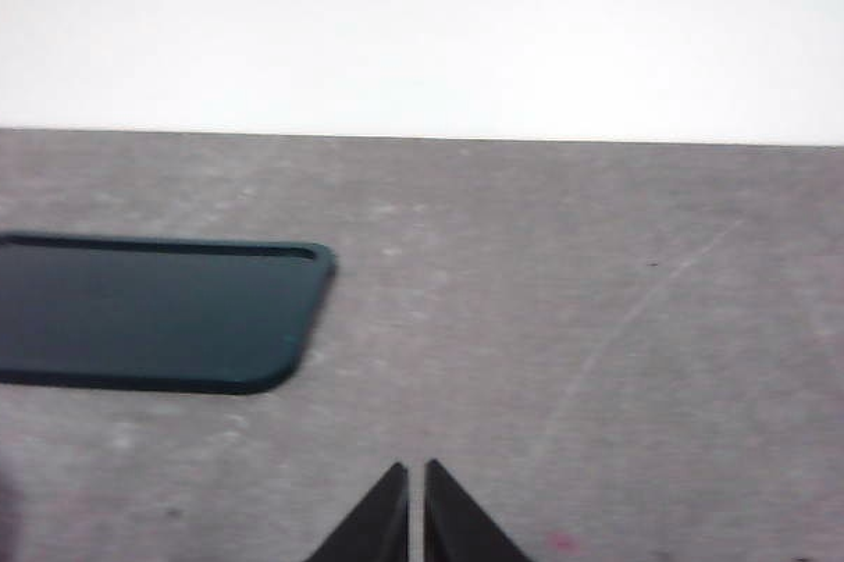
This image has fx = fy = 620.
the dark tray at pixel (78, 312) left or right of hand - left
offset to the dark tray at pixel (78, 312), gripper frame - 204 mm to the left, 56 mm down, 259 mm forward
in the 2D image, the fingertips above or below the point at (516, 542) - above
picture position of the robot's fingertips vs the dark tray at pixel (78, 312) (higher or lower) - lower
